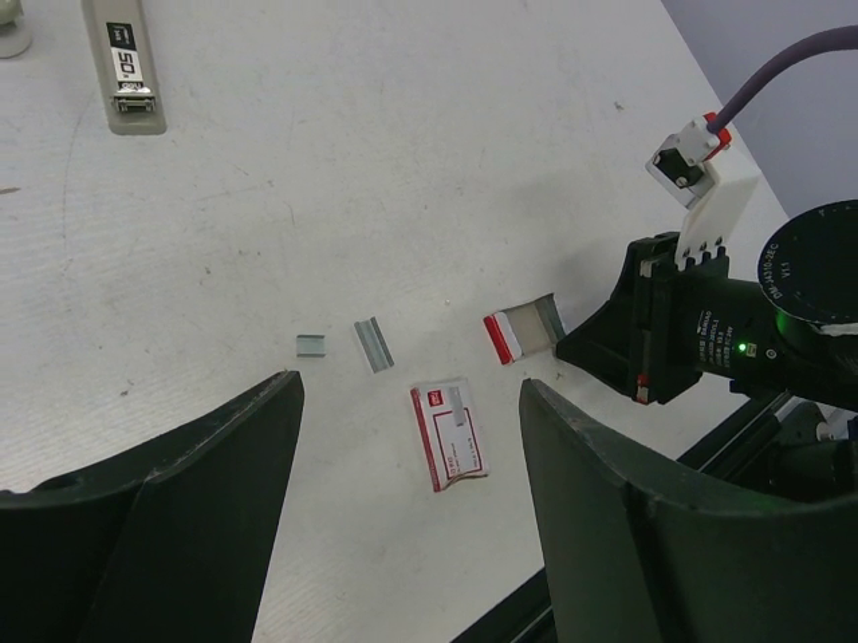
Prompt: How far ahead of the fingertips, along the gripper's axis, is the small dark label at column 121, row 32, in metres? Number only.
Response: 0.239

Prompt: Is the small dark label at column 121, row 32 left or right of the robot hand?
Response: left

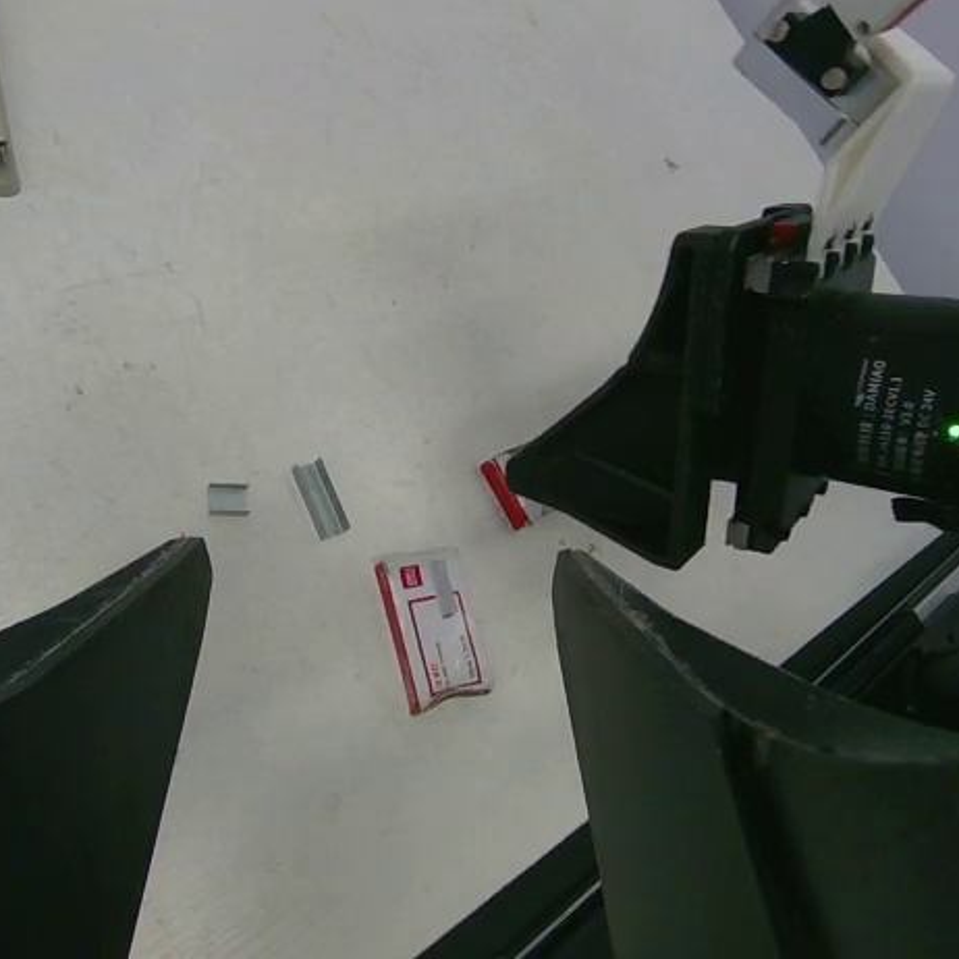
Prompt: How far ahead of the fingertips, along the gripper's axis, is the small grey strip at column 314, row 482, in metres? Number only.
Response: 0.149

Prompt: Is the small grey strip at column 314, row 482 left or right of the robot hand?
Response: left

